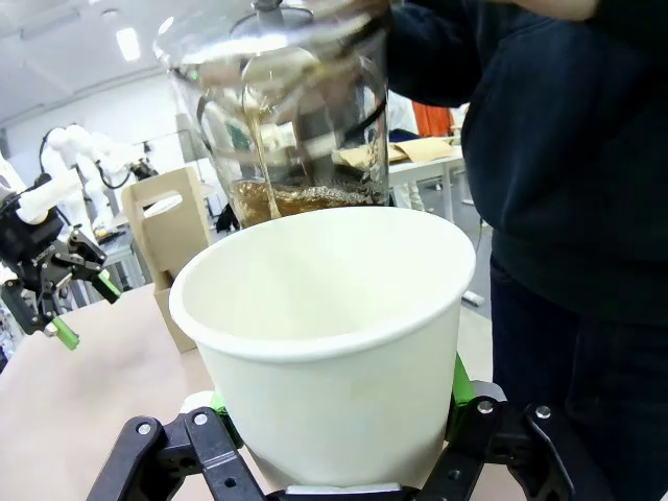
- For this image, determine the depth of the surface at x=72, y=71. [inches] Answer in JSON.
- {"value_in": 139.7}
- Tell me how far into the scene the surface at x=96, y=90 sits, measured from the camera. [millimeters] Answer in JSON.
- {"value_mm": 4845}
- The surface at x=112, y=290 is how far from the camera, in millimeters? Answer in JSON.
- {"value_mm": 428}
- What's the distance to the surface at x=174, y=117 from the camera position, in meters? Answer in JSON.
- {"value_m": 5.510}
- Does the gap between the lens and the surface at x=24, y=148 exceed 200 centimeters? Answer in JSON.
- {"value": true}
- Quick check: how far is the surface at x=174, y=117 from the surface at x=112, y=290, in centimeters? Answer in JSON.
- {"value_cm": 603.9}
